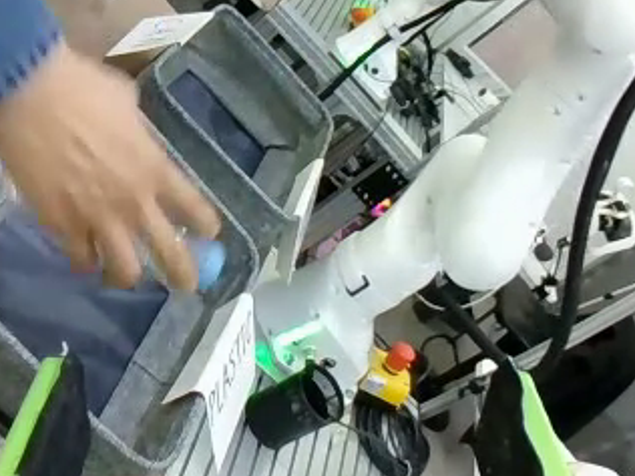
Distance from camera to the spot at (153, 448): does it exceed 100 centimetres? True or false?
false

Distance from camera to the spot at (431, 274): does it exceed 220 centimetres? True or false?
false

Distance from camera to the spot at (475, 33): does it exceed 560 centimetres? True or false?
false

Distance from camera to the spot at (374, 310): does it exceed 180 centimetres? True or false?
false

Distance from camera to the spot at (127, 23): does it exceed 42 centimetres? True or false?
true

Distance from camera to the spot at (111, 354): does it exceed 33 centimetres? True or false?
true

